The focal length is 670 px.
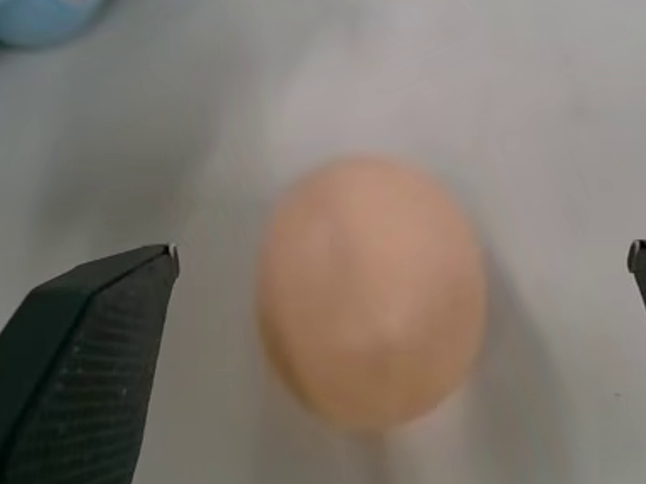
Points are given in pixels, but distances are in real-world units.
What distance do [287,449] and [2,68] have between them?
0.147 m

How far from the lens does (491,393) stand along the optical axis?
0.402 ft

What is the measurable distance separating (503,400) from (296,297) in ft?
0.140

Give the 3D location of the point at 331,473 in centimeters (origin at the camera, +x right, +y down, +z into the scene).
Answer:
(0.2, 4.0, 11.8)

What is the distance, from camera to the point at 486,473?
0.117 m

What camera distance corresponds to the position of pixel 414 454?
120 millimetres

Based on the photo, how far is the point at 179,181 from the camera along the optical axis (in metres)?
0.164

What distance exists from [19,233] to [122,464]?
0.091 meters

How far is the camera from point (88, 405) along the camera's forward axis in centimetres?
7.3

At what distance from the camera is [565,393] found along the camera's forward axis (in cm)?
12.1

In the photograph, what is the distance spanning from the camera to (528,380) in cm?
12.3

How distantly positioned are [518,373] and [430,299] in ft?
0.073

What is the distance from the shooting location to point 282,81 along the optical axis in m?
0.192

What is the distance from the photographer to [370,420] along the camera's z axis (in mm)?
121

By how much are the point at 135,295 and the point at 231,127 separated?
3.86 inches

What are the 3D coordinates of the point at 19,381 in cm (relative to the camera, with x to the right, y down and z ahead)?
(-2.8, 1.3, 6.5)

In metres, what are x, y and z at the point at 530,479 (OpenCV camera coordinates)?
(0.036, 0.042, 0.116)
